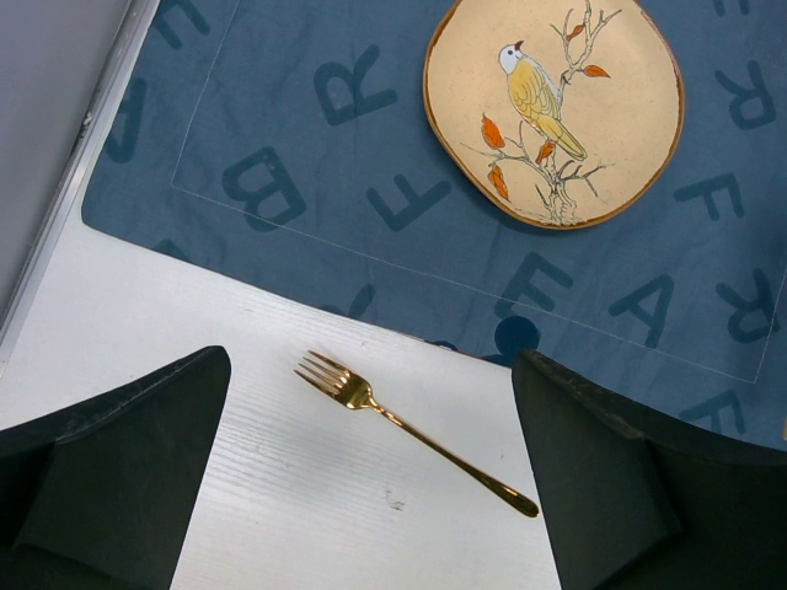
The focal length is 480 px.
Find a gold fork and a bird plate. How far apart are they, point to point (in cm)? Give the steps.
Gold fork: at (418, 433), depth: about 35.0 cm
Bird plate: at (553, 111), depth: about 36.6 cm
Offset across the image: about 26.4 cm
Depth offset = 36.6 - 35.0 = 1.6 cm
Straight-line distance = sqrt(offset across the image^2 + depth offset^2) = sqrt(26.4^2 + 1.6^2) = 26.4 cm
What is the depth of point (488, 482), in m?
0.36
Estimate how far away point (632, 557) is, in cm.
7.8
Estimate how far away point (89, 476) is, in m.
0.08
